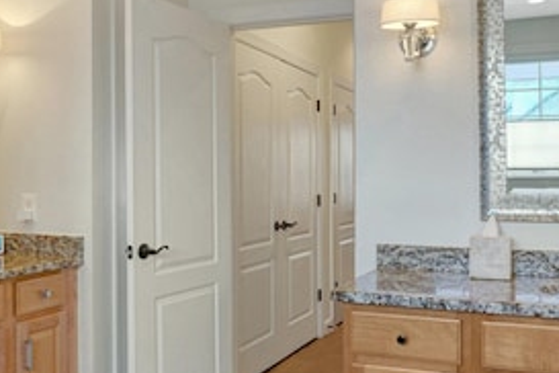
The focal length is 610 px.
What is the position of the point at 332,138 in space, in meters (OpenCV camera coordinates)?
(0.46, -0.41, 5.10)

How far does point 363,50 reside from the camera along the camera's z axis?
2.45 metres

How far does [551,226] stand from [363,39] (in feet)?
3.36

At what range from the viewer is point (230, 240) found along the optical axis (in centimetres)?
338

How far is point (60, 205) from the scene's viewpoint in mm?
2863

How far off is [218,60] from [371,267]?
4.95ft

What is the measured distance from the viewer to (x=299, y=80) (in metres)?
4.49

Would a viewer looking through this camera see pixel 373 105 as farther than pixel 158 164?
No

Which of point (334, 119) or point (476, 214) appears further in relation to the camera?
point (334, 119)

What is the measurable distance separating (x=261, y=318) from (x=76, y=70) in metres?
2.02

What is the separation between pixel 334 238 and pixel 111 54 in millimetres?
2853

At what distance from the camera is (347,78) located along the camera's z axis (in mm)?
5438

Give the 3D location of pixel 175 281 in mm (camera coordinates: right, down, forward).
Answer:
(-495, 458, 2983)

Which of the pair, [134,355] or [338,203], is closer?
[134,355]

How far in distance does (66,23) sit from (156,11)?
41 cm

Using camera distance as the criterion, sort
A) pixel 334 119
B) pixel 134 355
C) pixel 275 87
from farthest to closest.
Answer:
pixel 334 119 → pixel 275 87 → pixel 134 355

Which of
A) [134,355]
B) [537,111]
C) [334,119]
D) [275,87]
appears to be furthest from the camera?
[334,119]

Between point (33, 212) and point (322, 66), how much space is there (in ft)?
8.72

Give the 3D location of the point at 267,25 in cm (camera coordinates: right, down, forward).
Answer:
(-6, -88, 335)

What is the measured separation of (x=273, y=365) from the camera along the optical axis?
4.21 metres

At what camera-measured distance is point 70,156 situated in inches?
112

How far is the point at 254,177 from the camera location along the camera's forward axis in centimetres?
395

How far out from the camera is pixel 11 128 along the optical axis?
299 centimetres
